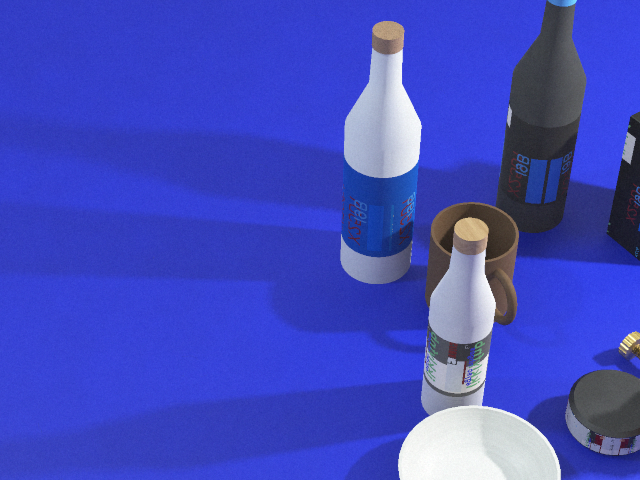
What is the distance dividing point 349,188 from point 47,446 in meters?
0.391

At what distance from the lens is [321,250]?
1.603 metres

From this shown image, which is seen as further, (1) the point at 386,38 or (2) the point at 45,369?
(2) the point at 45,369

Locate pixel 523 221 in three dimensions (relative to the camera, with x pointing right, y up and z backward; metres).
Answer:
(0.223, 0.020, -1.618)

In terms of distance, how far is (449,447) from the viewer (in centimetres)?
140.1

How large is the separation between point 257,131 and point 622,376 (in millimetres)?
549

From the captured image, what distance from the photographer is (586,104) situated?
1.792 m

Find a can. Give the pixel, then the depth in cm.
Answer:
(605, 412), 140.0 cm

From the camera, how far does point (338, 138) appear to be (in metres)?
1.740

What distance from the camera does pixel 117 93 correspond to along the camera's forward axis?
1.795 meters

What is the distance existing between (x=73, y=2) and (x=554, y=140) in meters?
0.720

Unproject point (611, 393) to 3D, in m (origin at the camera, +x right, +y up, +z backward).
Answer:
(0.279, -0.147, -1.417)

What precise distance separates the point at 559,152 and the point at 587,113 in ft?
0.809

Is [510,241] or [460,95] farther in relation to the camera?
[460,95]

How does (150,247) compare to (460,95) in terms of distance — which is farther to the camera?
(460,95)

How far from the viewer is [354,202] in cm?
150.1

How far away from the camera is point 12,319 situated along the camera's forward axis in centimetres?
152.4

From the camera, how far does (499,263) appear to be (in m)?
1.467
